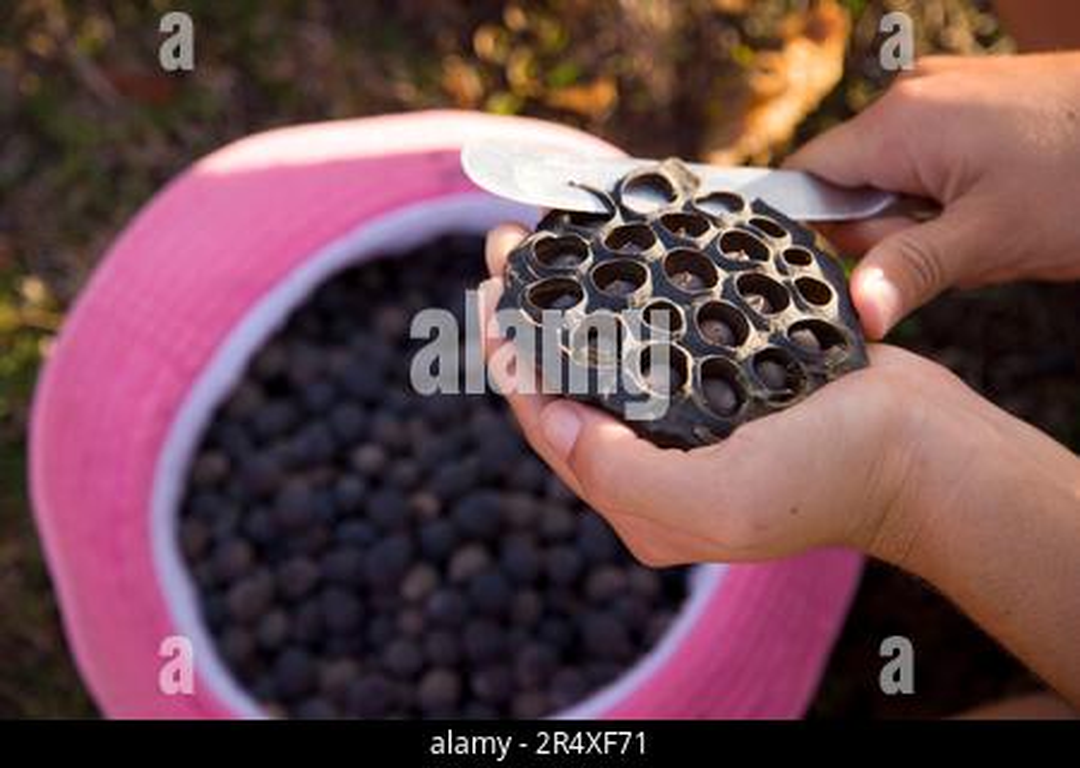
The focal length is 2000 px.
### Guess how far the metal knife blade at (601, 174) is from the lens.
58 centimetres

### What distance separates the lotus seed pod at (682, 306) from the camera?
54 centimetres

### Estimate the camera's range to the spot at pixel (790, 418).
53 centimetres

